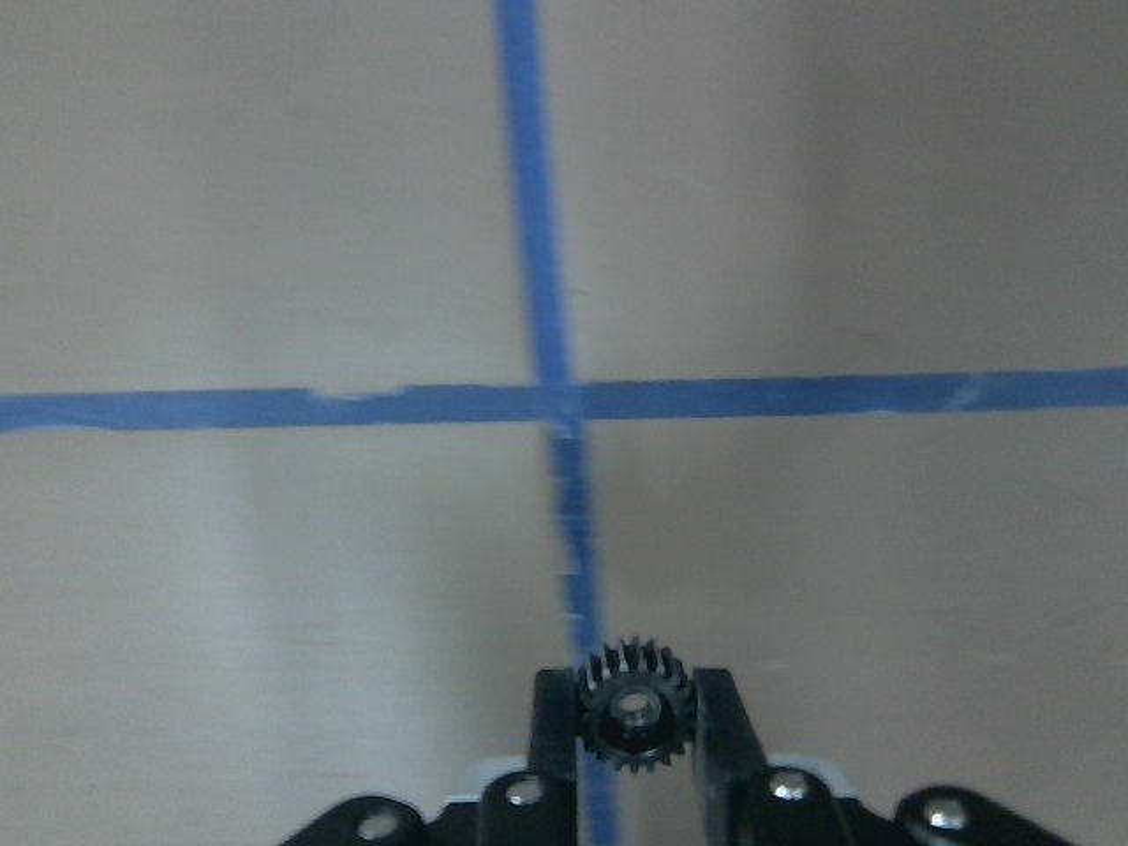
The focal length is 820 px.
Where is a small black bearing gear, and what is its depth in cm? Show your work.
Location: (637, 688)
Opposite edges: (580, 705), (693, 705)
Size in the image = 693 − 580 = 113 px
Actual size ≈ 2.0 cm
Depth = focal length × actual size ÷ size in the image = 820 × 2.0 ÷ 113 = 14.5 cm
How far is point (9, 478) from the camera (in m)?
0.219
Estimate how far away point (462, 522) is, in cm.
21.8
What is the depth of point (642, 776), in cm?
13.1
